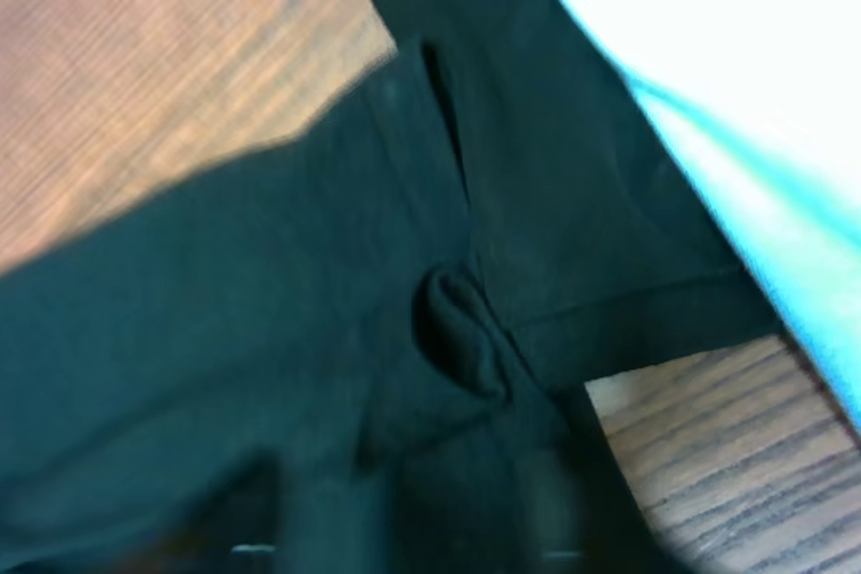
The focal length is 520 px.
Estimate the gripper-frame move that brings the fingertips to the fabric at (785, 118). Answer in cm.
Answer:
8.1 to the right, 5.8 up and 4.3 forward
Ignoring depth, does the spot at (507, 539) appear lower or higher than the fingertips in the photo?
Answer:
lower
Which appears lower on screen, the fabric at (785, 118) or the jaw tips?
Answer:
the jaw tips
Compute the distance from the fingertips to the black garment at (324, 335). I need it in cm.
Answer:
6.7
